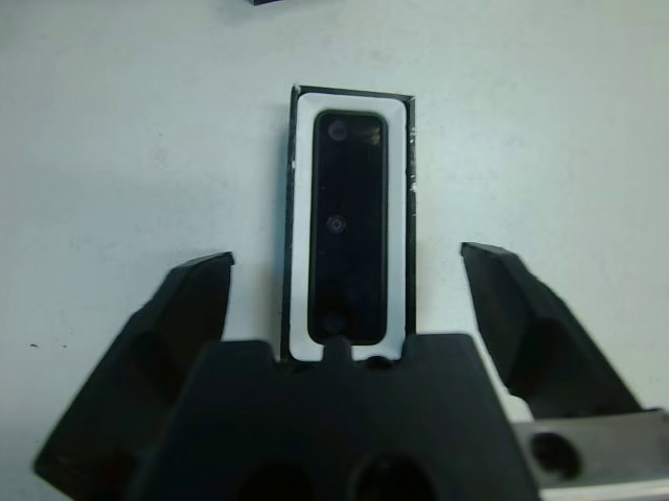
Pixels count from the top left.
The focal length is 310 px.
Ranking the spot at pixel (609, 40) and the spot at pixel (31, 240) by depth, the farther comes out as the spot at pixel (609, 40).
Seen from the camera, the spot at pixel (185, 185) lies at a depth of 13 centimetres.
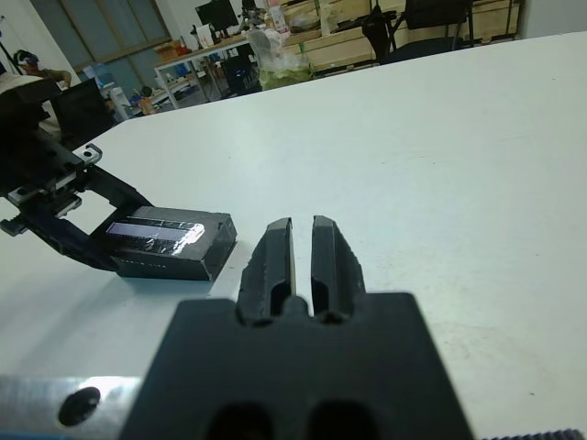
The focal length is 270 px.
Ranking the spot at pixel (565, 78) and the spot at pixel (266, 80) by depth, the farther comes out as the spot at pixel (266, 80).
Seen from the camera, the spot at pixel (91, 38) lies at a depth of 348 centimetres.
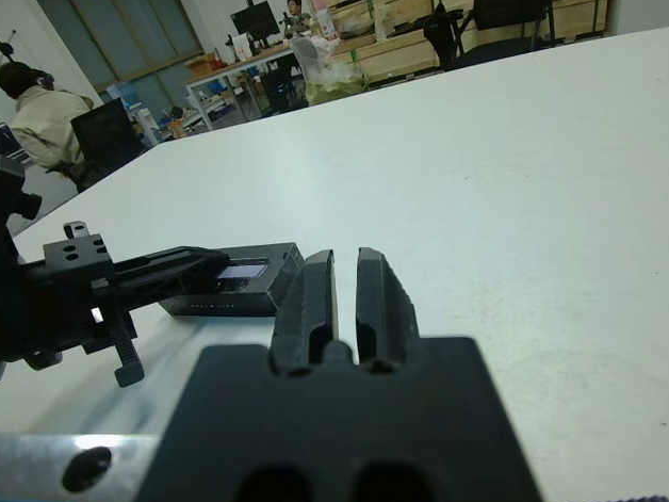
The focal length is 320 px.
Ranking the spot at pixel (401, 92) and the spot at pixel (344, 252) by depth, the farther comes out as the spot at pixel (401, 92).
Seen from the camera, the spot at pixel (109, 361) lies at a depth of 24 centimetres.
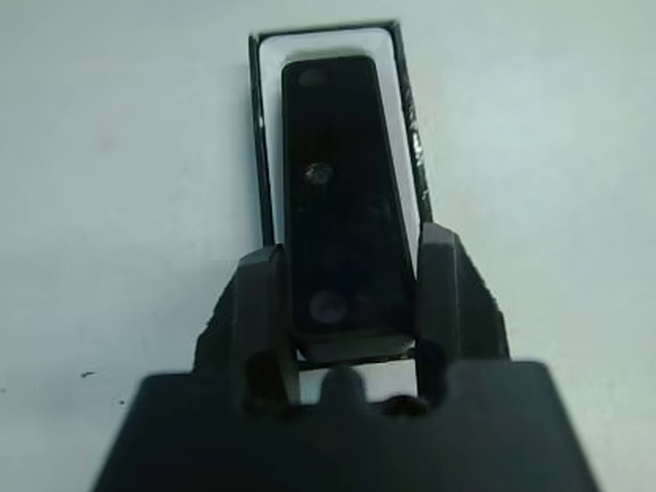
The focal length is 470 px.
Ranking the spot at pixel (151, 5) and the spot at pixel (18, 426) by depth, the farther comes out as the spot at pixel (151, 5).
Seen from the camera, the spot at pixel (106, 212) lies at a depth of 16 centimetres.
